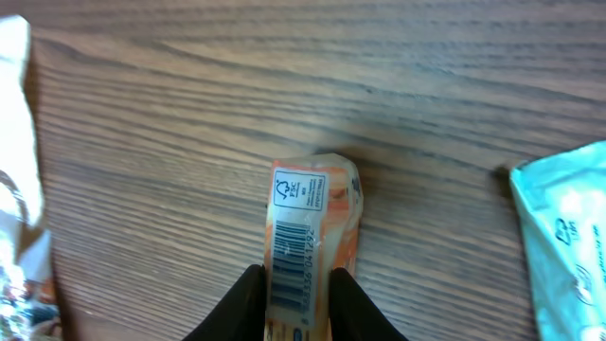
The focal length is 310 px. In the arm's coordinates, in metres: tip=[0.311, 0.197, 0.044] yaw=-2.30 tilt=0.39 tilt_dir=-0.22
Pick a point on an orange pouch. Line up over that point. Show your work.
Orange pouch: at (314, 206)
Spot straight below the gripper: (299, 282)
Error right in the image ≈ 0.005 m
Error up in the image ≈ 0.025 m
Image right, in the arm's axes = (cos(yaw), sin(yaw)) = (cos(-2.30), sin(-2.30)) = (-0.666, -0.746)
Image up, in the arm's axes = (-sin(yaw), cos(yaw)) = (0.746, -0.666)
Move = error right * image right + error up * image up = 0.005 * (-0.666, -0.746) + 0.025 * (0.746, -0.666) = (0.015, -0.020) m
Target = tip + move = (0.311, 0.197) + (0.015, -0.020) = (0.326, 0.177) m
Length of the move = sqrt(0.015^2 + (-0.020)^2) = 0.025 m
Lined up before moving (within 0.02 m)? 0.025 >= 0.02, so no
